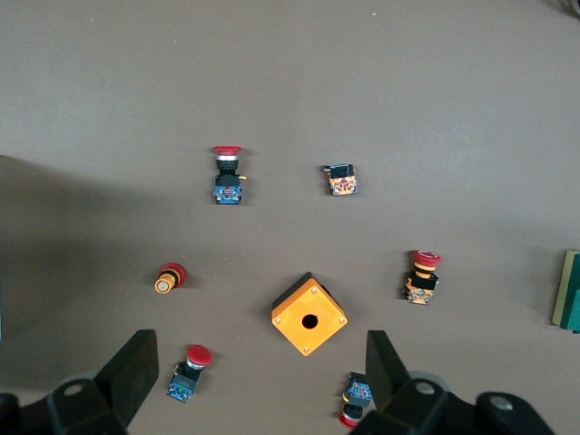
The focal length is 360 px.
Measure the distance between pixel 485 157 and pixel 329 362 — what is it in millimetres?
390

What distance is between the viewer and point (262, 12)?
471mm

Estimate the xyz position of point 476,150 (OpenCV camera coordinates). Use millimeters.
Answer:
(272, -97, 515)

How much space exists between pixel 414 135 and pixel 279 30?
235 millimetres

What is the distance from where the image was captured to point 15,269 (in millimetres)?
509

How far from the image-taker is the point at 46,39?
0.464 meters

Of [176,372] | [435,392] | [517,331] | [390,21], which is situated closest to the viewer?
[435,392]

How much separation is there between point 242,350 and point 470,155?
1.469ft

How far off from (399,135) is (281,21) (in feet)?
0.734

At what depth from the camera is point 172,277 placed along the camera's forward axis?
0.492 meters

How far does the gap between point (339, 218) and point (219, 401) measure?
0.344m

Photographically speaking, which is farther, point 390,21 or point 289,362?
point 289,362

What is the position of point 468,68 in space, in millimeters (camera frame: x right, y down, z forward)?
(250, -209, 495)

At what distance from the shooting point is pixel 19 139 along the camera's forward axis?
0.481m

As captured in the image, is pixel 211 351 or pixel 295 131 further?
pixel 211 351

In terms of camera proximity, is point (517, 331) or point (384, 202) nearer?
point (384, 202)

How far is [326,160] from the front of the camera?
506mm

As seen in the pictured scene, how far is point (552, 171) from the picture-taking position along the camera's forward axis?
525 mm

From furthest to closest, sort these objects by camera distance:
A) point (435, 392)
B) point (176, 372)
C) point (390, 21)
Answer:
point (176, 372), point (390, 21), point (435, 392)

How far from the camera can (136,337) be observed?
14.0cm

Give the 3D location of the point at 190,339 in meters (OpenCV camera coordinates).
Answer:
(-0.152, 0.185, 0.538)

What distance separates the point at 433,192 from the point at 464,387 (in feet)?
1.081

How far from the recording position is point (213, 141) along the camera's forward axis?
494 millimetres
